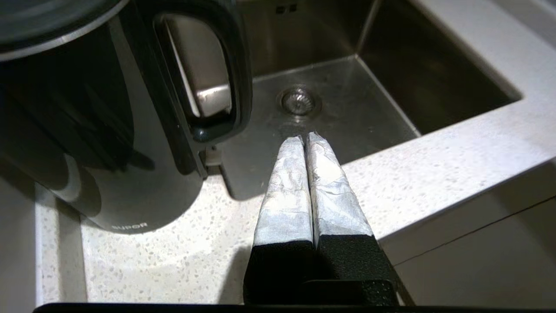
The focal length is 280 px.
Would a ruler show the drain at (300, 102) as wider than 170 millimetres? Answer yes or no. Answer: no
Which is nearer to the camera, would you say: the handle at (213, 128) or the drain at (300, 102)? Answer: handle
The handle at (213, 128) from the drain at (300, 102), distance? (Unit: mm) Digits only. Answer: 483
